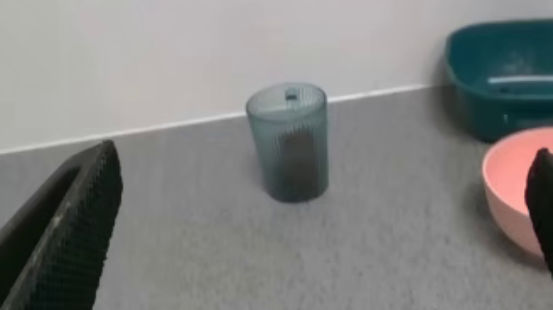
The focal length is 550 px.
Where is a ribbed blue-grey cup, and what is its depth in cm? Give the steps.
Position in the image: (287, 144)
Opposite edges: (286, 85), (288, 201)
Size in the image = sqrt((288 - 286)**2 + (201 - 85)**2) = 116 px
Physical size ~ 12.8 cm
Depth = focal length * physical size / size in the image = 550 * 12.8 / 116 = 60.7 cm
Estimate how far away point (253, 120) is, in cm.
55.6
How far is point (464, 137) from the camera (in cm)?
65.8
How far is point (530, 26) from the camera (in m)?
0.701
